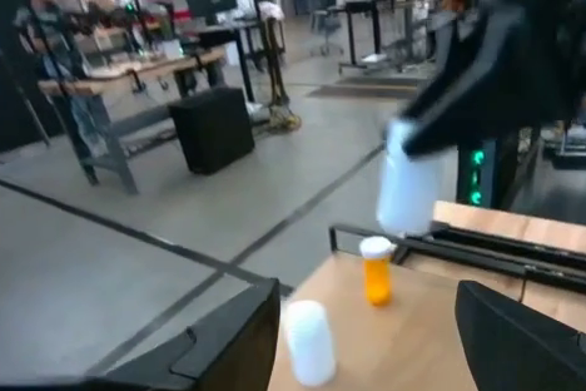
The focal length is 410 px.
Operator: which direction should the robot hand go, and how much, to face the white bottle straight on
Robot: Left 32 mm, then down 118 mm
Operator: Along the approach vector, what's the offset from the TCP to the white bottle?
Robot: 148 mm
